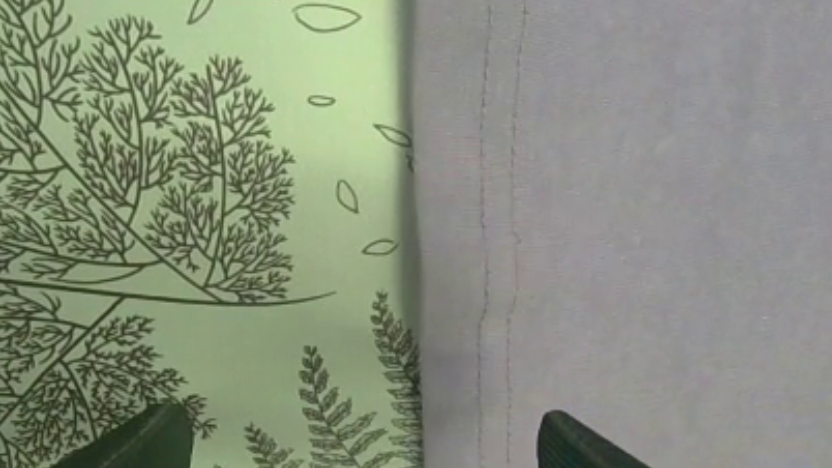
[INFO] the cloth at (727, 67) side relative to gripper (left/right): Right.
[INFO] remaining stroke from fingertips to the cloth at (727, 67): 59 mm.
